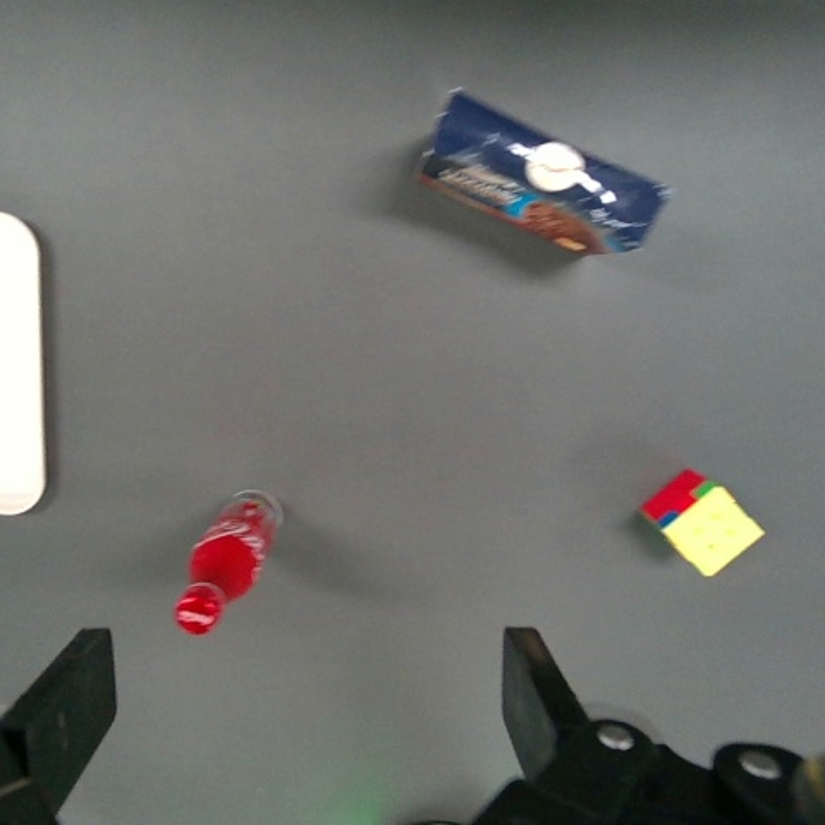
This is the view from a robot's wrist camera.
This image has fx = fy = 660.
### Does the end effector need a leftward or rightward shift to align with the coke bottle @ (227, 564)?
left

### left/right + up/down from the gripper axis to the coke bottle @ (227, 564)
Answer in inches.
3.0 inches to the left; 3.8 inches down

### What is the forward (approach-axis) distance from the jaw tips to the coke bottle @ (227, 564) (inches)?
12.3 inches

